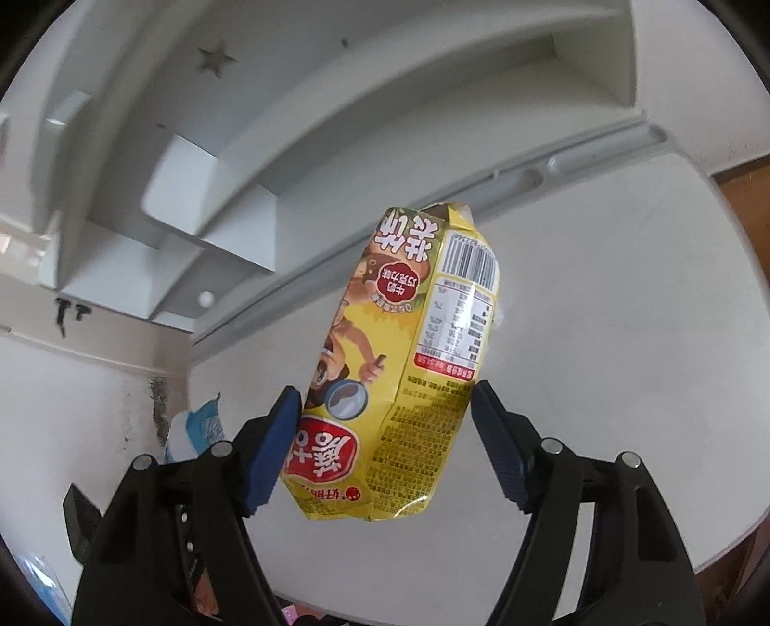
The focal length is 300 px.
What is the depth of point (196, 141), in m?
0.276
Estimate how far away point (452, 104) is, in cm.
28.4
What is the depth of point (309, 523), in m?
0.245
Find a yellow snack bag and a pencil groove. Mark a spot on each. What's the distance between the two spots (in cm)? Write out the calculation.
Yellow snack bag: at (405, 365), depth ~ 11.2 cm
Pencil groove: at (530, 179), depth ~ 21.9 cm
Offset in the image plane ~ 18.3 cm
Depth offset = 21.9 - 11.2 = 10.7 cm
Straight-line distance = sqrt(offset in the image plane**2 + depth offset**2) = sqrt(18.3**2 + 10.7**2) = 21.2 cm
